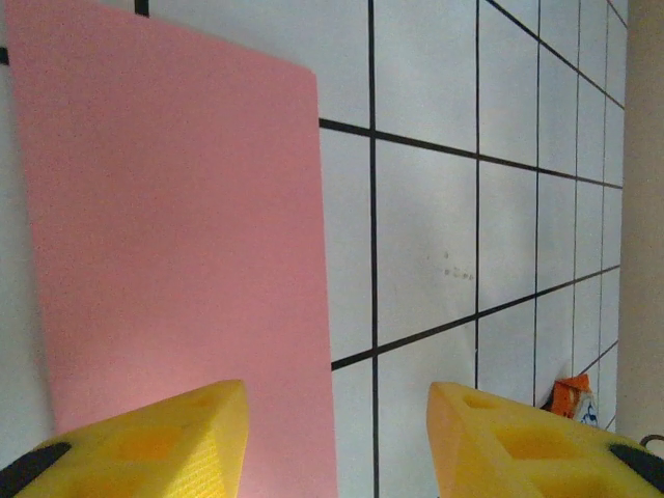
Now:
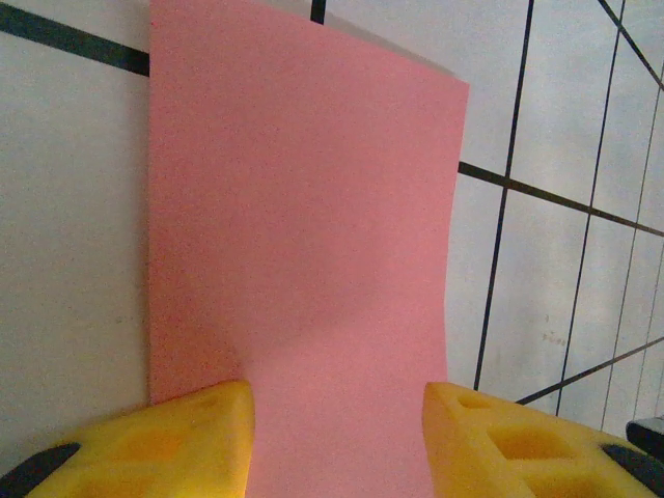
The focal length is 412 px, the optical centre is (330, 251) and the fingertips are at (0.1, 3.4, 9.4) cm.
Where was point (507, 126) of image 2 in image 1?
[364, 85]
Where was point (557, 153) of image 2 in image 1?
[428, 106]
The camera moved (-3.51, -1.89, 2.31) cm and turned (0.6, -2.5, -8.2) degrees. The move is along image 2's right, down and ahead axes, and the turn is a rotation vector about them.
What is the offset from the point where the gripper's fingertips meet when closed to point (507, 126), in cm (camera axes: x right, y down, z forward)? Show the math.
In image 1: (364, 85)
Lens distortion: small
Without the rotation = (364, 85) rotated by (-0.6, 2.5, 8.2) degrees = (405, 97)
Shift in x = 405 - 507 = -102 px
Pixels from centre = 405 - 330 = 75 px
Depth = (focal length * move right - pixels from centre * move ahead) / shift = (412 * (-3.51) - 75 * 2.31) / (-102) = (-1446.12 - 173.25) / (-102) = -1619.37 / (-102) = 15.9 cm
Right of the camera = (x - centre x) * depth / focal length = (507 - 330) * 15.9 / 412 = 6.8 cm
Down from the camera = (y - centre y) * depth / focal length = (126 - 251) * 15.9 / 412 = -4.8 cm
Offset = (right, down, depth) - fingertips = (6.8, -4.8, 15.9) - (0.1, 3.4, 9.4) = (6.7, -8.2, 6.5) cm
Would the fingertips close on that exact spot? no
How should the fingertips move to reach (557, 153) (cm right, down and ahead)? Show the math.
In image 1: (428, 106)
Lens distortion: small
Without the rotation = (428, 106) rotated by (-0.6, 2.5, 8.2) degrees = (466, 126)
Shift in x = 466 - 557 = -91 px
Pixels from centre = 466 - 330 = 136 px
Depth = (focal length * move right - pixels from centre * move ahead) / shift = (412 * (-3.51) - 136 * 2.31) / (-91) = (-1446.12 - 314.16) / (-91) = -1760.28 / (-91) = 19.3 cm
Right of the camera ~ 10.8 cm
Down from the camera ~ -4.7 cm
Offset = (right, down, depth) - fingertips = (10.8, -4.7, 19.3) - (0.1, 3.4, 9.4) = (10.7, -8.1, 9.9) cm
Would the fingertips close on that exact spot? no
